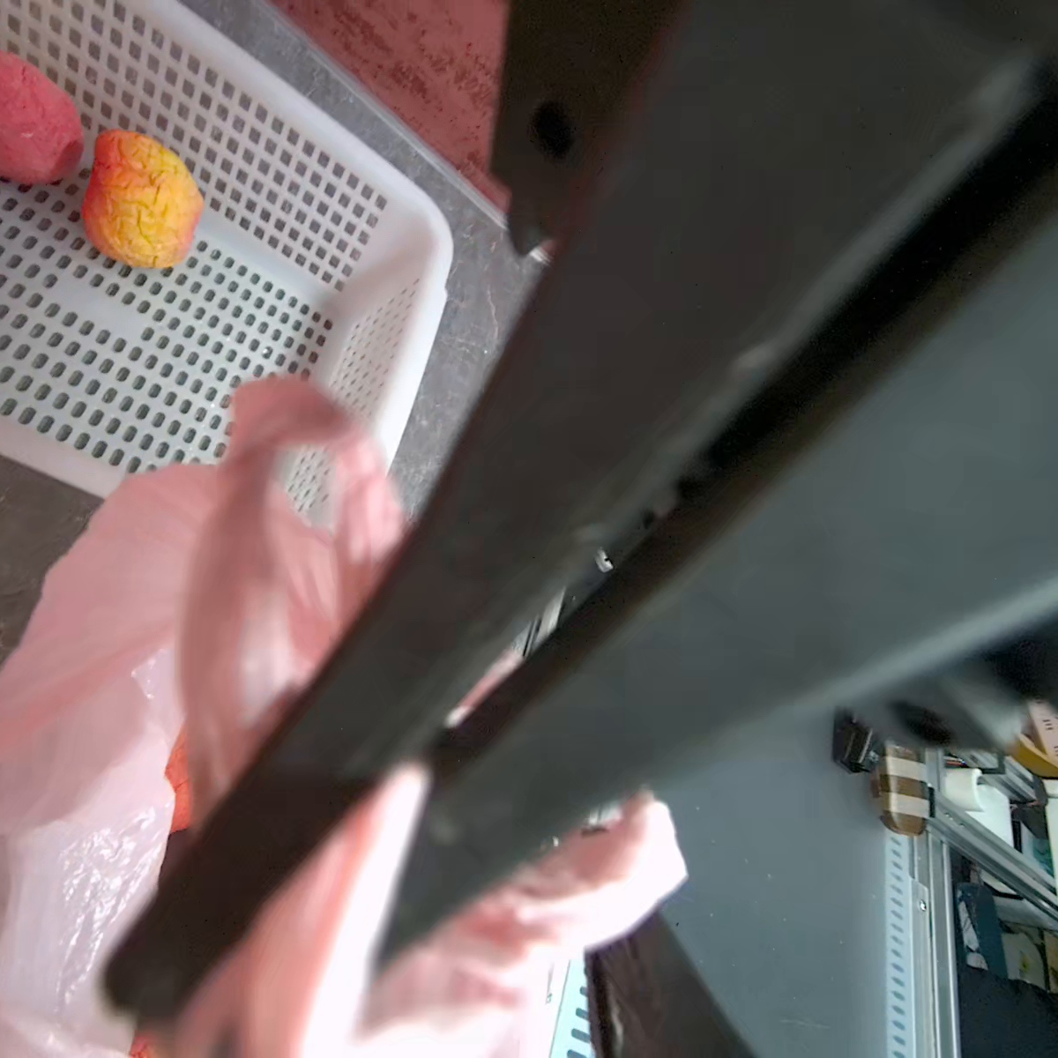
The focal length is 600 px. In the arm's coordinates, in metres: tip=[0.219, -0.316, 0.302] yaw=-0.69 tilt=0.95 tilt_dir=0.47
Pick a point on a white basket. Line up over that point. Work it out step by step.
White basket: pixel (99, 361)
Going straight down, the gripper lands at: (219, 800)
Offset right in the image ~ -0.103 m
Offset up in the image ~ 0.229 m
Image right, in the arm's axes = (cos(yaw), sin(yaw)) = (cos(-0.69), sin(-0.69)) = (0.771, -0.637)
Image up, in the arm's axes = (-sin(yaw), cos(yaw)) = (0.637, 0.771)
Move = offset right * image right + offset up * image up = -0.103 * (0.771, -0.637) + 0.229 * (0.637, 0.771) = (0.066, 0.242) m
Target = tip + move = (0.219, -0.316) + (0.066, 0.242) = (0.285, -0.074) m
Length of the move = sqrt(0.066**2 + 0.242**2) = 0.251 m
Lined up already (within 0.02 m)? 0.251 >= 0.02, so no
